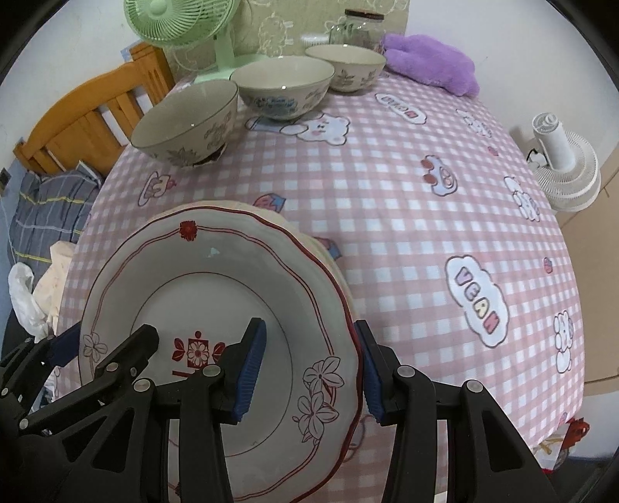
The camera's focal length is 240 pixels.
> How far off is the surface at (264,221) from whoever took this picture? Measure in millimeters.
~122 mm
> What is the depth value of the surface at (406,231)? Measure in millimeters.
~200 mm
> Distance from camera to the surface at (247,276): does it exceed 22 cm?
no
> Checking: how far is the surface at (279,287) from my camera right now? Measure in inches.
~5 in
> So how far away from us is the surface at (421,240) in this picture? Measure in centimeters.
~20 cm
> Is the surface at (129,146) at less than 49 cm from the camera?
yes
